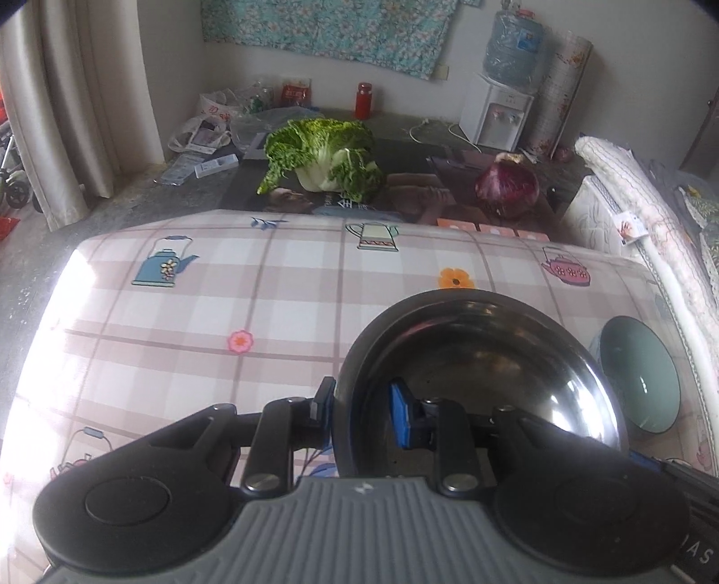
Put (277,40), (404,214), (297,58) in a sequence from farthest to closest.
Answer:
(297,58)
(277,40)
(404,214)

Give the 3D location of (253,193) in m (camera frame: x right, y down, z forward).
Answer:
(-0.154, -0.159, 0.438)

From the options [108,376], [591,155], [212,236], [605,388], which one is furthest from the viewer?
[591,155]

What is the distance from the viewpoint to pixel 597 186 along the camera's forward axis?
54.3 cm

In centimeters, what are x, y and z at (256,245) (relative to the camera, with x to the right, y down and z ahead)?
(-10.3, -6.0, 31.4)

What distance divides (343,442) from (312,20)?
5.946 feet

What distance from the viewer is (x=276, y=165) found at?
15.27 inches

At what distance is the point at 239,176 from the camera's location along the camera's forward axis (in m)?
0.463

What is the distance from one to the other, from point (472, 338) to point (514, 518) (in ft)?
0.443

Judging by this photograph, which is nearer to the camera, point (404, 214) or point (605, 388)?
point (605, 388)

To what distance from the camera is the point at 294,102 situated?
5.105ft

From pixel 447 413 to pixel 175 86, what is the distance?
1691 mm

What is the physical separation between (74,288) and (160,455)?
33.3 cm

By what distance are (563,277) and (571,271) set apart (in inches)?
0.87

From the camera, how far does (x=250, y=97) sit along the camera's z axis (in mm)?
1369

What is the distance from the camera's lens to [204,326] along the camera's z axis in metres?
0.255

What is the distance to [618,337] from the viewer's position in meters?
0.239

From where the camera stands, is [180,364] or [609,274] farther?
[609,274]

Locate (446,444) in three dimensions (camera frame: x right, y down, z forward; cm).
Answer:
(2.1, 3.4, 7.6)

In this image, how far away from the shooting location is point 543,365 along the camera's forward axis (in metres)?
0.171

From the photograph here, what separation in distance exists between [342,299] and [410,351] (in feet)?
0.428

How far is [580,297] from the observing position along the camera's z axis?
0.317 metres

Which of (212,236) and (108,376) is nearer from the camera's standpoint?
(108,376)
